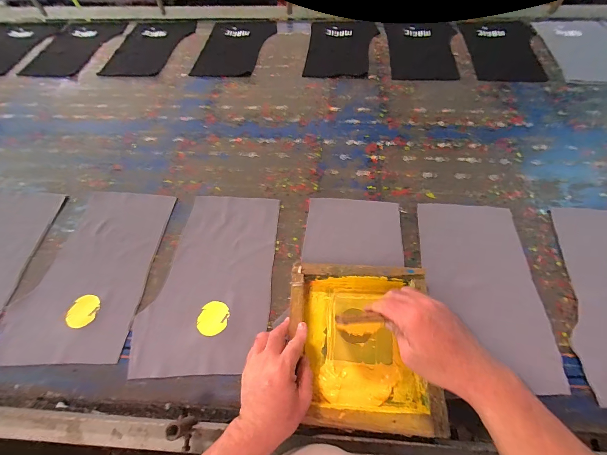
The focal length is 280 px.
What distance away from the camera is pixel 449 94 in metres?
0.76

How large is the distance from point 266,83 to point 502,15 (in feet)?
3.04

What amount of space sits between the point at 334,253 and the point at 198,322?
0.29 m

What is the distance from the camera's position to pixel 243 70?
2.849 feet

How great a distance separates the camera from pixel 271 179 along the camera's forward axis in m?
0.65

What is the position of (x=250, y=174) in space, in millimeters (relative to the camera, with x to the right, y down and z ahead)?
(-127, -127, 660)

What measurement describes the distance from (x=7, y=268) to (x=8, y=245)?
0.06 metres

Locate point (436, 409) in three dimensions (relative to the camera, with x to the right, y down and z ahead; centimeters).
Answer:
(19.4, 26.6, 40.2)

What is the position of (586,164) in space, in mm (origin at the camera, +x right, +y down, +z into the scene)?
(673, -149, 656)

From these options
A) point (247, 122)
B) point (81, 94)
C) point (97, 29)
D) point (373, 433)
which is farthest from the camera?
point (97, 29)

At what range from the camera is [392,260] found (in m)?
0.55

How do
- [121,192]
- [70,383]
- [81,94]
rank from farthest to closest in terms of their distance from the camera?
[81,94] > [121,192] > [70,383]

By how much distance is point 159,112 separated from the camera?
0.76 meters

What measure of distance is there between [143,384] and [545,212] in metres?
0.86

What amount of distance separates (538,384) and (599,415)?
97 mm

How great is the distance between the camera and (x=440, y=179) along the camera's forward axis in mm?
641

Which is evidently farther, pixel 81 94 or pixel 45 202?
pixel 81 94

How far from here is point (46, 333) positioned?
50.5cm

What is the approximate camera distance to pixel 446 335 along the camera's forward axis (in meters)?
0.31

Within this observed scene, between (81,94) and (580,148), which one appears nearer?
(580,148)

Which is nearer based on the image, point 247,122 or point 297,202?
point 297,202

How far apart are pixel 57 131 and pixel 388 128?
35.15 inches

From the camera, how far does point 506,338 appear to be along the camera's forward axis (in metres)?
0.48
